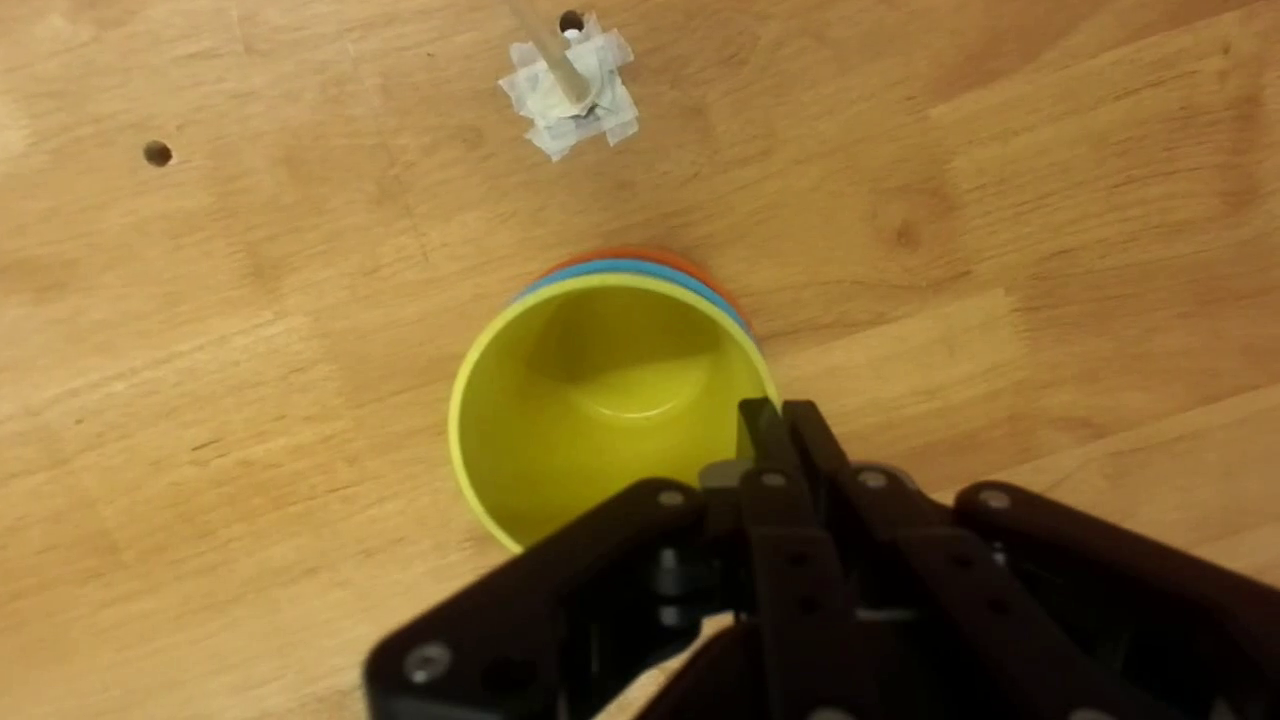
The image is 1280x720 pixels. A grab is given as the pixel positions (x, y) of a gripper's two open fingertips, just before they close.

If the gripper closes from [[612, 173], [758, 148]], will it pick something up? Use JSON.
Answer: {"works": false, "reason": "misses"}

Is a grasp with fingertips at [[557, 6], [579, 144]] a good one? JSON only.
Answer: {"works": true}

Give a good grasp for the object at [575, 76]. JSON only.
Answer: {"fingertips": [[530, 102], [603, 54]]}

